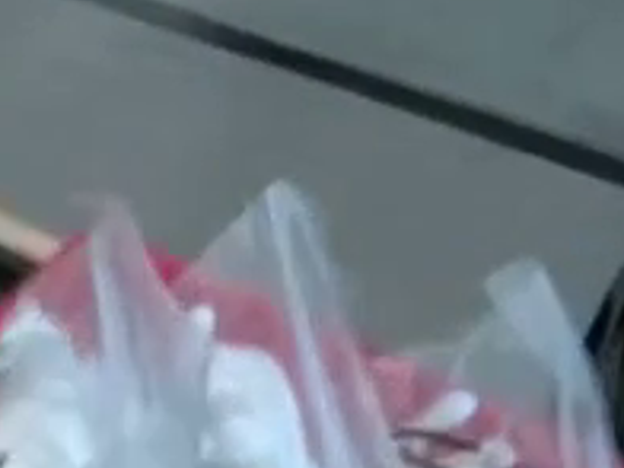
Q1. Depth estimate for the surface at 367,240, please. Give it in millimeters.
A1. 1640

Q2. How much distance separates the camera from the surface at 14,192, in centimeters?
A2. 163.5

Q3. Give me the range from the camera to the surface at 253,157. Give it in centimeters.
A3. 176.9

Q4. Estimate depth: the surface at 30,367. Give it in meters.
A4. 0.145

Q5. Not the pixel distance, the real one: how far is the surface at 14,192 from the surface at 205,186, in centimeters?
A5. 30.9

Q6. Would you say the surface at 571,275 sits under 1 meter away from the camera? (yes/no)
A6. no

